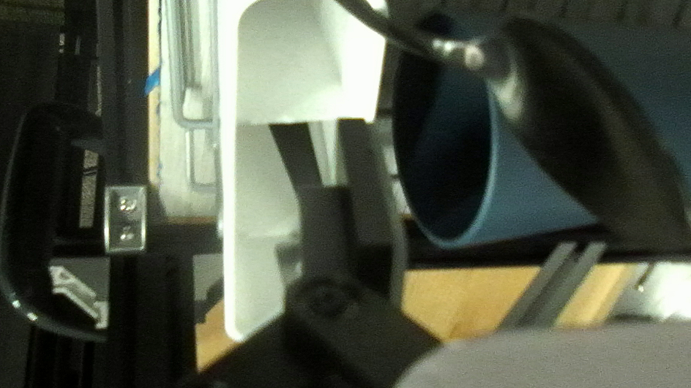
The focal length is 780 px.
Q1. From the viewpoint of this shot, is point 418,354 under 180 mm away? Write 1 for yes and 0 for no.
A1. 1

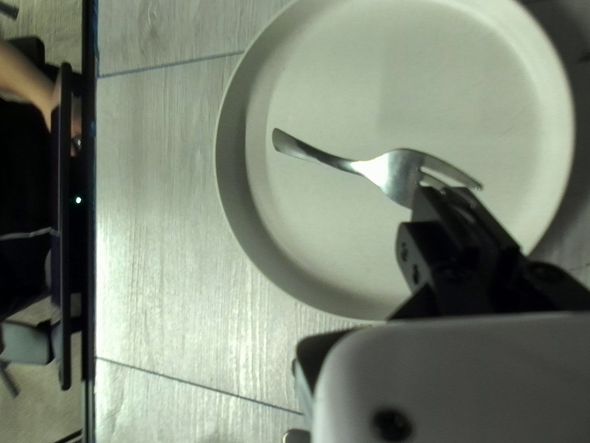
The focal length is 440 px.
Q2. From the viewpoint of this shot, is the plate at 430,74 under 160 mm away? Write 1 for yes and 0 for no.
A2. 0

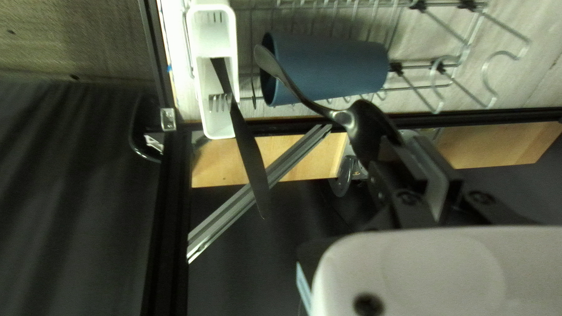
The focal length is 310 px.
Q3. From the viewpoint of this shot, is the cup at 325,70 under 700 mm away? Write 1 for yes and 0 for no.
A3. 1

